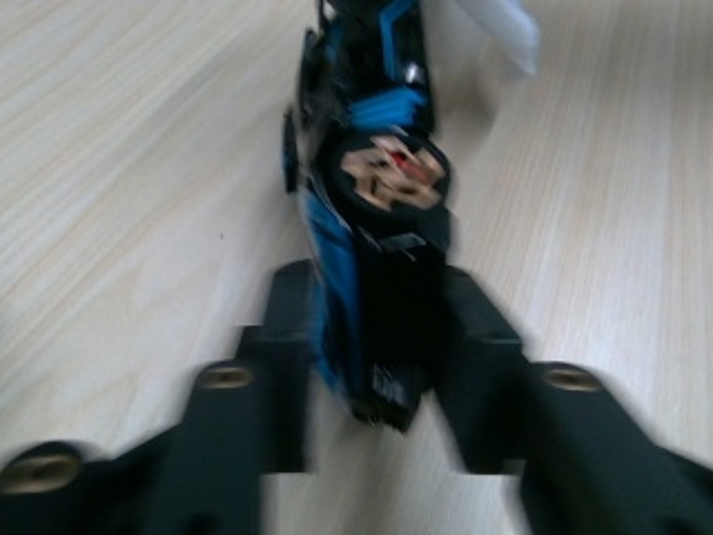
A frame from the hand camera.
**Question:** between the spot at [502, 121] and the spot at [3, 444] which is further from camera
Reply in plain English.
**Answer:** Of the spot at [502, 121] and the spot at [3, 444], the one sitting further away is the spot at [502, 121].

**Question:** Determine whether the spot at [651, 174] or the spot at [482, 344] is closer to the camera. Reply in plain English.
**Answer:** Depth-wise, of the spot at [651, 174] and the spot at [482, 344], the nearer is the spot at [482, 344].

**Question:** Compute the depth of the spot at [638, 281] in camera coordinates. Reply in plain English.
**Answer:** The range from the camera to the spot at [638, 281] is 0.155 m.

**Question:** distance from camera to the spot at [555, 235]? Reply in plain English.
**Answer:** Seen from the camera, the spot at [555, 235] lies at a depth of 0.165 m.

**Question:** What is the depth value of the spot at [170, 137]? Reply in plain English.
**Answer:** The spot at [170, 137] is at a depth of 0.187 m.

